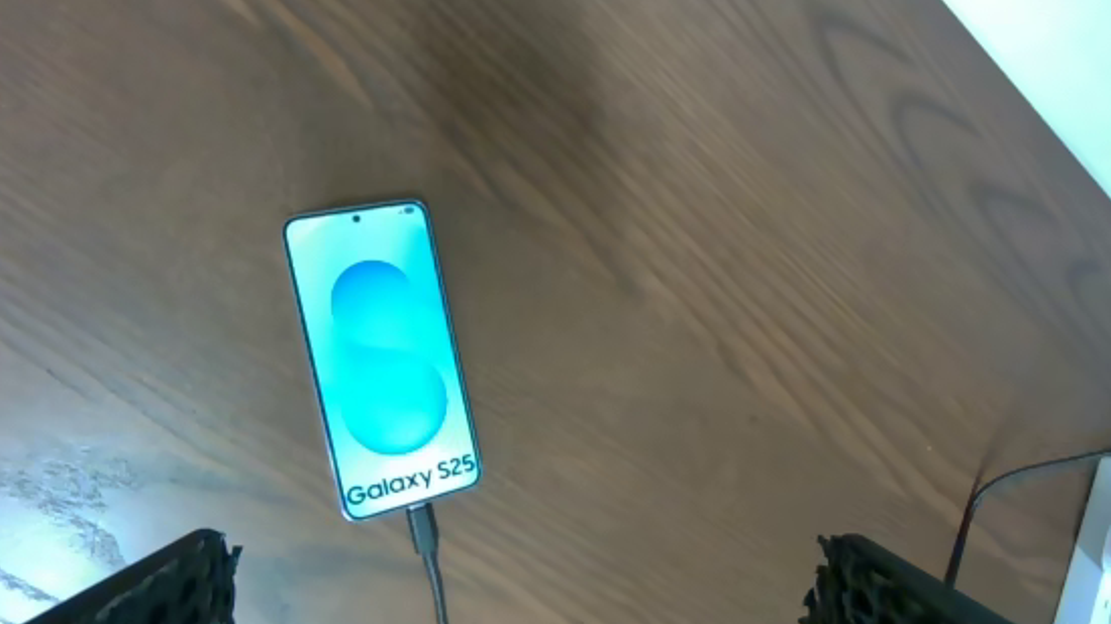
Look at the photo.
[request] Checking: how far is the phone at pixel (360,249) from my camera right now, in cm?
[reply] Roughly 30.9 cm.
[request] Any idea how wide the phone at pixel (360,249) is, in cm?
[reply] Probably around 6.7 cm.
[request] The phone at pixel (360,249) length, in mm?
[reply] I'd put the phone at pixel (360,249) at 144 mm.
